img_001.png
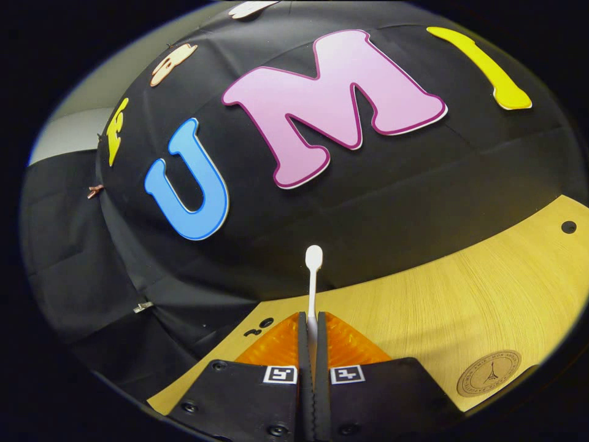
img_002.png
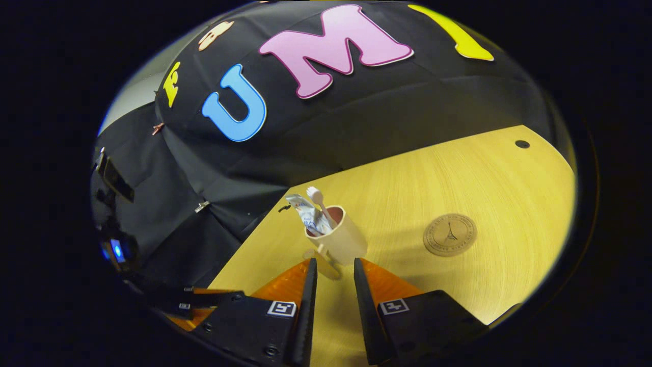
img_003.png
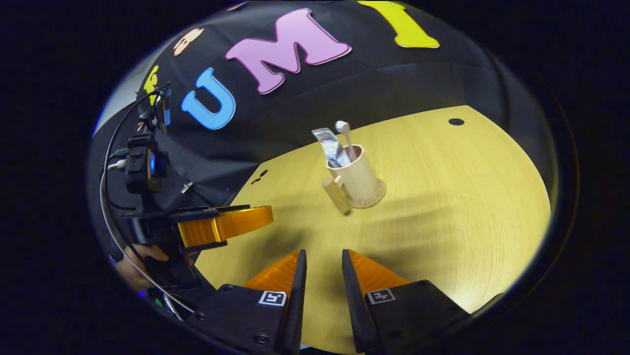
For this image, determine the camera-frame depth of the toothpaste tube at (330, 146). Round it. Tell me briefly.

About 28cm from the camera.

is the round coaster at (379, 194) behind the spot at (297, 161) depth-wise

No.

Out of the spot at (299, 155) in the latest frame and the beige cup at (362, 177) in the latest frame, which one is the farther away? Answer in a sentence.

The spot at (299, 155) in the latest frame is the farther one.

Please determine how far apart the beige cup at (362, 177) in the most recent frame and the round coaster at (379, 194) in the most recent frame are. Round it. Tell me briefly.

Around 6cm, point to point.

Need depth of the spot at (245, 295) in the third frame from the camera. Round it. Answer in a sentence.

That's 6cm.

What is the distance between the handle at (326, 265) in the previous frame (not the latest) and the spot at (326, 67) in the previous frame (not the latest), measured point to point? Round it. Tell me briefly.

~52cm

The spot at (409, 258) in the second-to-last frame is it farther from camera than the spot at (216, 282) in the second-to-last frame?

No.

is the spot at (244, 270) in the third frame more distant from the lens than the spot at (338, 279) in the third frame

Yes.

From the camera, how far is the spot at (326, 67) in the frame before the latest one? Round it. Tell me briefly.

Maybe 33cm.

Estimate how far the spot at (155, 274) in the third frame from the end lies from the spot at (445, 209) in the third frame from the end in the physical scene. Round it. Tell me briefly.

About 97cm.

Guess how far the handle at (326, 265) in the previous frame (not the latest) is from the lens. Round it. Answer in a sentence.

The camera is 22cm from the handle at (326, 265) in the previous frame (not the latest).

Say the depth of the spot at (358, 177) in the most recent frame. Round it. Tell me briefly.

About 28cm from the camera.

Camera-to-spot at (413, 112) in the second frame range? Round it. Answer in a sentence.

It's about 37cm away.

